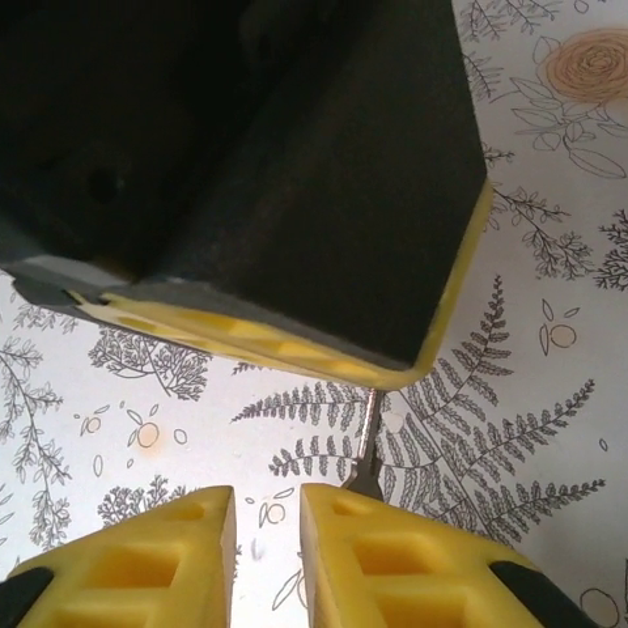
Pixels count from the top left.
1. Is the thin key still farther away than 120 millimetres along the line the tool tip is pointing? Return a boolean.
False
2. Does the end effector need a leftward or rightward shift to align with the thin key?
Right.
